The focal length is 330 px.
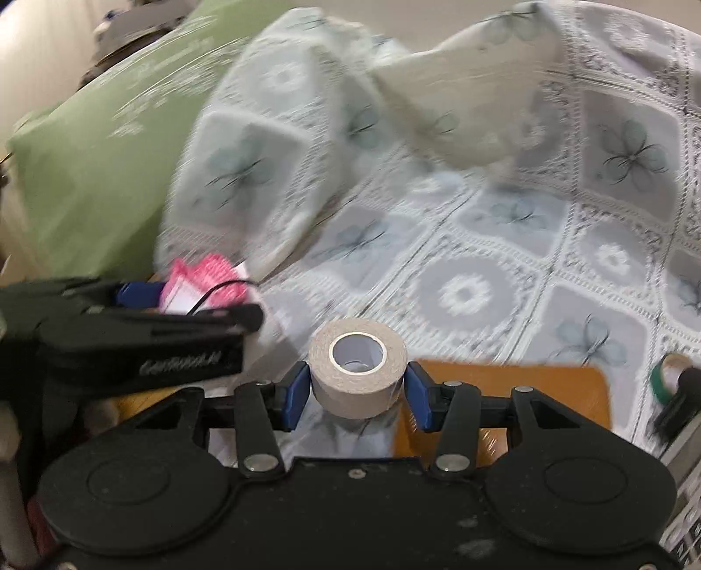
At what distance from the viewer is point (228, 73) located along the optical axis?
27.2 centimetres

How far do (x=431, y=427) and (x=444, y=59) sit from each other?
0.327 metres

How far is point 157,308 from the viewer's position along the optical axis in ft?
0.635

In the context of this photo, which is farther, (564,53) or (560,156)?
(560,156)

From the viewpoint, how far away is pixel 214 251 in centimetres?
28.8

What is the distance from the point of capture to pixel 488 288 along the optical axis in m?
0.277

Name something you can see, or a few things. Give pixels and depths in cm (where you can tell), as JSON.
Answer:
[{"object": "flat brown board", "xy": [564, 387], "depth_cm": 18.3}, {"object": "green tape roll", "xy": [666, 377]}, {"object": "beige tape roll", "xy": [357, 373]}]

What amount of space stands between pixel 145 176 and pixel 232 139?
89 millimetres

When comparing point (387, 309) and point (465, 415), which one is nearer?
point (465, 415)

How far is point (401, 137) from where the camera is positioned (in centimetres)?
38.5

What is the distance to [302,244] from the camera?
13.42 inches

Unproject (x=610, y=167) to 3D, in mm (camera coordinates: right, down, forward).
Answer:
(245, -119, 235)

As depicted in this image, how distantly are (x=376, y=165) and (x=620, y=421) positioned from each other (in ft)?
1.253

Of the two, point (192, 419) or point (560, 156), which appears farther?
point (560, 156)

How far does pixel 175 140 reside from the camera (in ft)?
0.814

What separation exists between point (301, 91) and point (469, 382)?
313mm

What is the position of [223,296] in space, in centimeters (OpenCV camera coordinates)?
(-7.9, 0.4, 17.9)

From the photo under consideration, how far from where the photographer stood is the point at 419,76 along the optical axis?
298mm
